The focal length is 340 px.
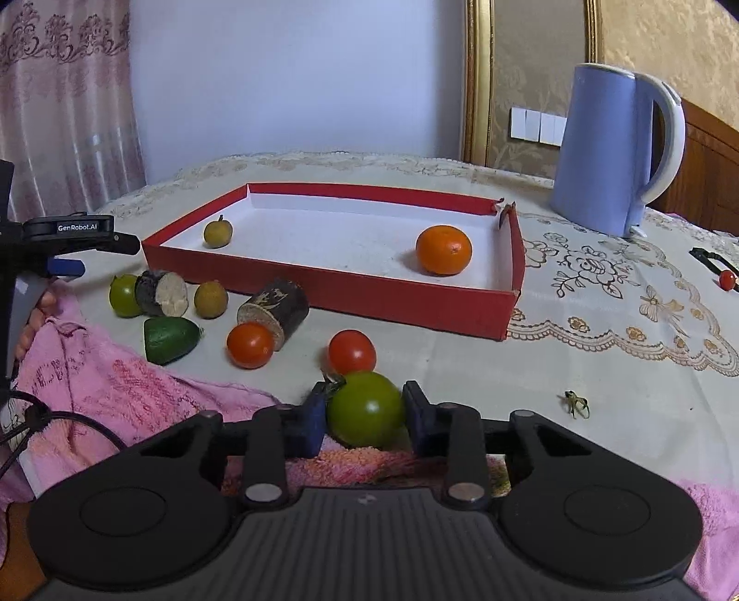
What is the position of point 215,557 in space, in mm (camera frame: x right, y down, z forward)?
(-23, 38, 39)

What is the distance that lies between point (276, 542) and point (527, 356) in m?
0.192

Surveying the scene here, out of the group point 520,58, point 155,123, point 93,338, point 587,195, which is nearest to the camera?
point 93,338

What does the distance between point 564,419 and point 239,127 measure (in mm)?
1223

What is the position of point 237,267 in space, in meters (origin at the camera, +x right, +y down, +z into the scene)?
(-0.094, -0.030, 0.239)

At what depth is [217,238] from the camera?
316mm

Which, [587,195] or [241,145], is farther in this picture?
[241,145]

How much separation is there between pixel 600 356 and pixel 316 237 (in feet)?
0.896

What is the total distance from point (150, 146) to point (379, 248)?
1306 mm

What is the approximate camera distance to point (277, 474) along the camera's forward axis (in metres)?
0.063

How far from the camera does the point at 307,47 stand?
2.758ft

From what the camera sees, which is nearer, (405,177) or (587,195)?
(587,195)

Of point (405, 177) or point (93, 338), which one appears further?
point (405, 177)

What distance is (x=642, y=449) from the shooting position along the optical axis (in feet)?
0.425

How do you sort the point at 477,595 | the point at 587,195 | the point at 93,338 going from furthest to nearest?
the point at 587,195
the point at 93,338
the point at 477,595

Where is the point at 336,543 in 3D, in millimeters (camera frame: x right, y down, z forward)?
(-5, 36, 44)

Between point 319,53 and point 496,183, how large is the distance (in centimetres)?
74.4

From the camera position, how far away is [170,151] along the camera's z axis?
1.088m

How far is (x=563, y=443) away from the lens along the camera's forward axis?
7.1cm

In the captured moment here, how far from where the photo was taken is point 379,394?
12.5 cm

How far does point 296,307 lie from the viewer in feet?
0.676

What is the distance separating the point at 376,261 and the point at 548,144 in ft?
2.746

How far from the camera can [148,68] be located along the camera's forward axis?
884mm
